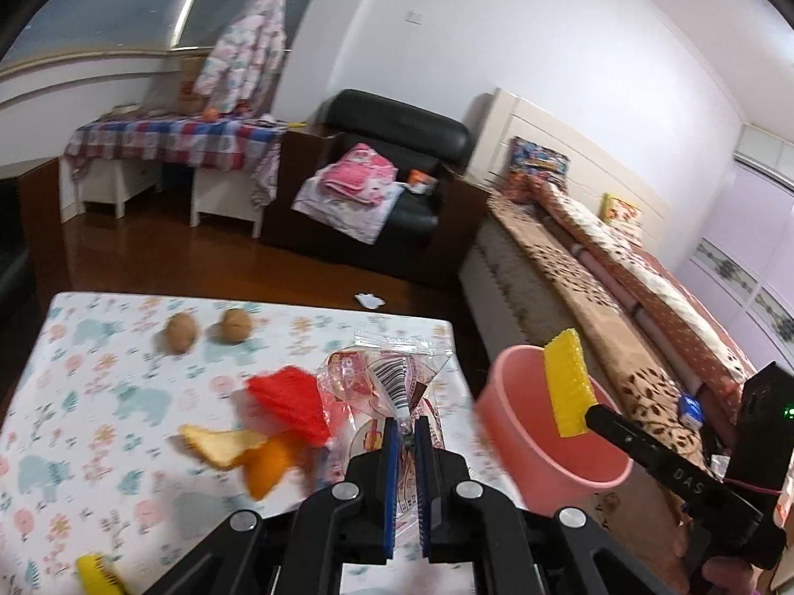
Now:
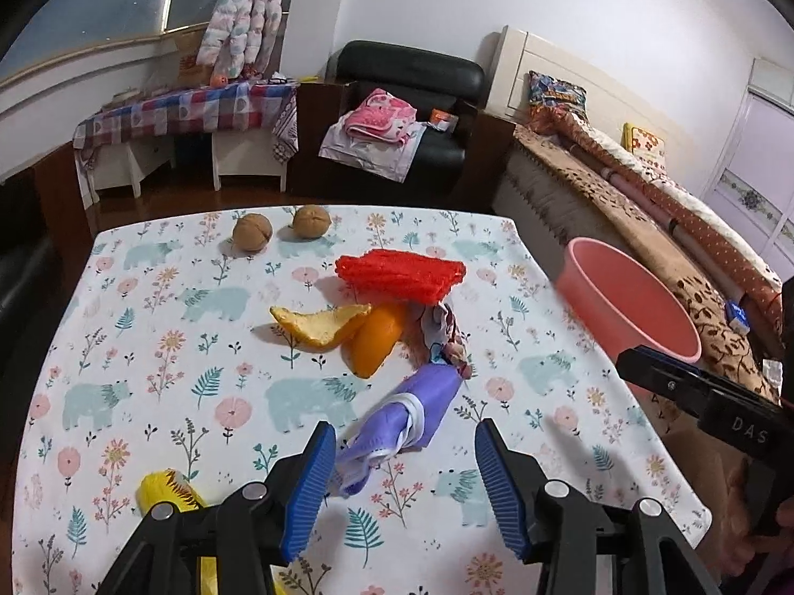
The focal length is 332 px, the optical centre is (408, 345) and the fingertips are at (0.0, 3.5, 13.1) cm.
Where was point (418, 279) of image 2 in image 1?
[308, 419]
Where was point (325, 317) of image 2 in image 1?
[229, 438]
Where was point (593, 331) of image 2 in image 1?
[503, 456]
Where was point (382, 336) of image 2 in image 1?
[273, 466]
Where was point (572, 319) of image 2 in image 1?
[482, 444]
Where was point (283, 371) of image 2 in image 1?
[190, 484]
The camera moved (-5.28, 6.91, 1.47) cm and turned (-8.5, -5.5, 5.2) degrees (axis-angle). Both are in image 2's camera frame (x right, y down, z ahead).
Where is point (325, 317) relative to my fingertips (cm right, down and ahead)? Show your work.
Same point in image 1: (229, 438)
Lens distortion: too large to triangulate
Depth by eye ~ 22.9 cm
Right of the camera = (x - centre x) * depth / focal length = (325 - 408) * 22.9 / 332 = -5.7 cm
Down from the camera = (y - centre y) * depth / focal length = (317 - 345) * 22.9 / 332 = -1.9 cm
Offset = (right, down, depth) - fingertips = (-5.7, -1.9, 22.9) - (0.0, 3.5, 13.1) = (-5.7, -5.4, 9.8) cm
Would closing now pinch that exact spot? no
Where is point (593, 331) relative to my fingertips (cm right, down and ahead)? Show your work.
Same point in image 1: (503, 456)
Lens distortion: too large to triangulate
Depth by eye ~ 30.2 cm
Right of the camera ~ 19.0 cm
Down from the camera ~ -1.4 cm
Offset = (right, down, depth) - fingertips = (19.0, -1.4, 30.2) - (0.0, 3.5, 13.1) = (19.0, -4.9, 17.1) cm
Would closing now pinch that exact spot? no
